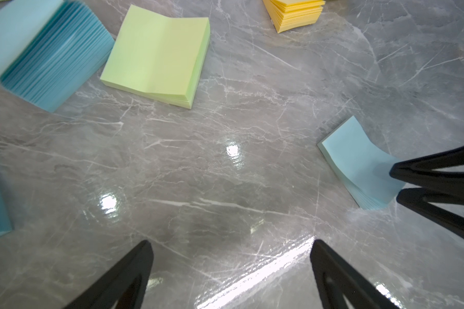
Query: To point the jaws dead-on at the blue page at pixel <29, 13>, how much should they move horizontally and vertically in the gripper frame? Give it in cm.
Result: left by 16.5, then up by 11.8
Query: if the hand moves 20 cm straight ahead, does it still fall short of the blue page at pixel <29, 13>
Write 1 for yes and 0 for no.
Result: 0
